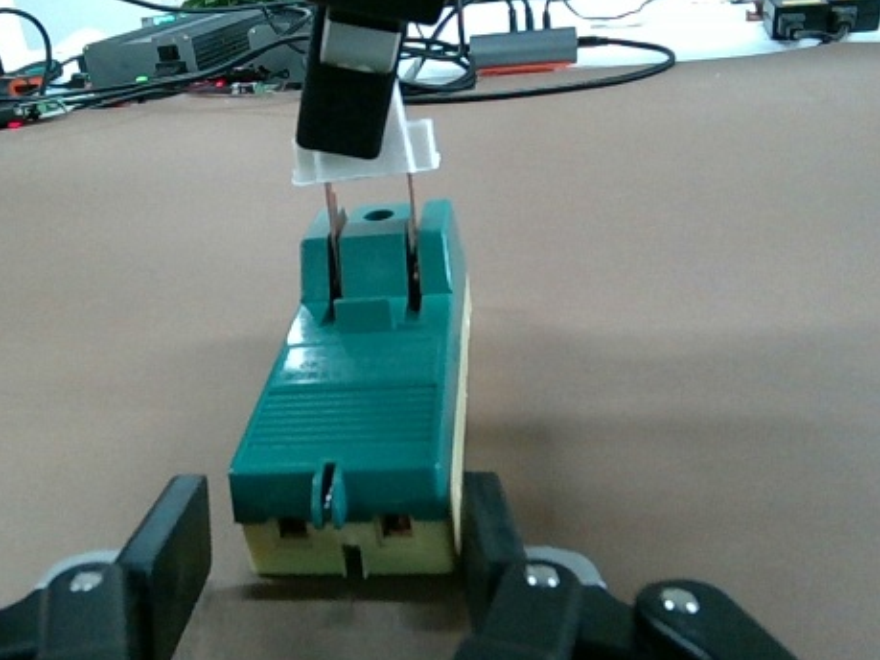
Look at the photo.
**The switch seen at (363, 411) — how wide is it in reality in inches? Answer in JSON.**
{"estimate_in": 1.8}

